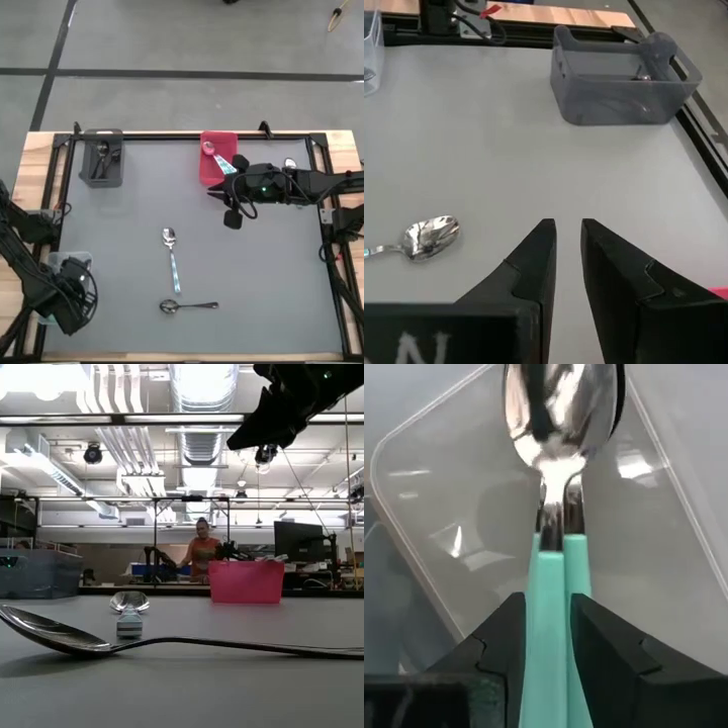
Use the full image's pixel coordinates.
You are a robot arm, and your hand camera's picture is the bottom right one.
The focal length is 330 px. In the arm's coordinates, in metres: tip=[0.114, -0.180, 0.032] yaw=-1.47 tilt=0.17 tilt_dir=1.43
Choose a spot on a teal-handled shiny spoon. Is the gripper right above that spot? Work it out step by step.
Teal-handled shiny spoon: pixel (553, 484)
Where the gripper would land: (548, 605)
Error right in the image ≈ 0.000 m
Error up in the image ≈ 0.038 m
Image right, in the arm's axes = (cos(yaw), sin(yaw)) = (cos(-1.47), sin(-1.47)) = (0.101, -0.995)
Image up, in the arm's axes = (-sin(yaw), cos(yaw)) = (0.995, 0.101)
Move = error right × image right + error up × image up = 0.000 × (0.101, -0.995) + 0.038 × (0.995, 0.101) = (0.038, 0.004) m
Goal = tip + move = (0.114, -0.180) + (0.038, 0.004) = (0.152, -0.176) m
Length of the move = √(0.038² + 0.004²) = 0.038 m
Lined up (within 0.02 m)? 0.038 ≥ 0.02, so no
